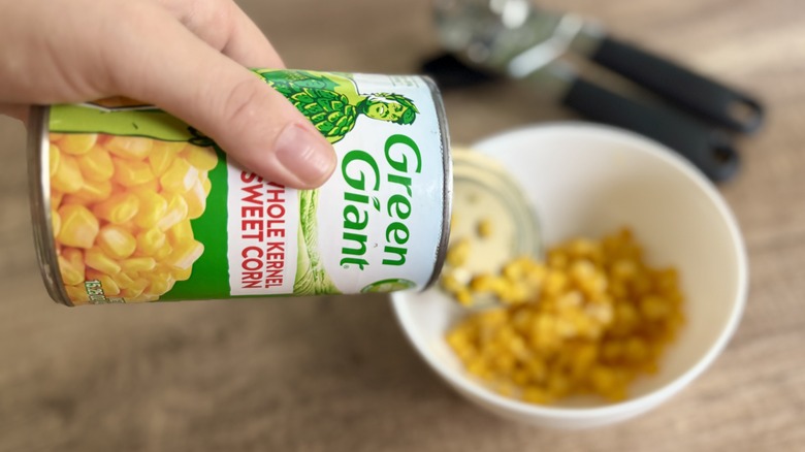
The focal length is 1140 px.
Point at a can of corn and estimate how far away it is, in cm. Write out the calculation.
Pixel: (236, 218)
Edge pixels: (32, 215), (450, 184)
Size in the image = √((450 - 32)² + (215 - 184)²) = 419 px
Real size ≈ 11.7 cm
Distance = focal length × real size / size in the image = 1140 × 11.7 / 419 = 31.8 cm
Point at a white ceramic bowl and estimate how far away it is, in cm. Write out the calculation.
Pixel: (600, 206)
Edge pixels: (442, 377), (708, 182)
Size in the image = √((708 - 442)² + (377 - 182)²) = 330 px
Real size ≈ 12.9 cm
Distance = focal length × real size / size in the image = 1140 × 12.9 / 330 = 44.6 cm
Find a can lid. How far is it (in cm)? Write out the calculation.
Pixel: (490, 214)
Edge pixels: (469, 149), (506, 262)
Size in the image = √((506 - 469)² + (262 - 149)²) = 119 px
Real size ≈ 4.6 cm
Distance = focal length × real size / size in the image = 1140 × 4.6 / 119 = 44.1 cm
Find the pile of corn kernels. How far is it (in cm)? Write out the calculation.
Pixel: (567, 320)
Edge pixels: (447, 334), (680, 305)
Size in the image = √((680 - 447)² + (334 - 305)²) = 235 px
Real size ≈ 8.9 cm
Distance = focal length × real size / size in the image = 1140 × 8.9 / 235 = 43.2 cm
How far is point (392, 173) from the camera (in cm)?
32.2
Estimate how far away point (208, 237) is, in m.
0.32
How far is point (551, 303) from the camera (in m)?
0.43
